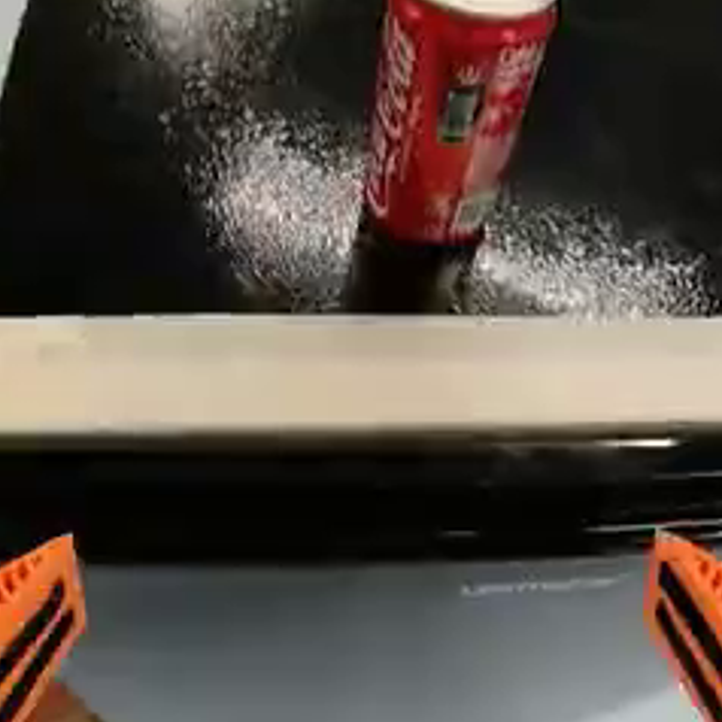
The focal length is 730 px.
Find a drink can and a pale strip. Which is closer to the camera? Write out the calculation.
Drink can: at (465, 86), depth ≈ 24.8 cm
Pale strip: at (453, 380), depth ≈ 27.7 cm
Comparison: 24.8 < 27.7
Answer: drink can
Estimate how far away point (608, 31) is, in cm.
42.7
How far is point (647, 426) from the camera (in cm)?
27.7
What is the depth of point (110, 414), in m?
0.26
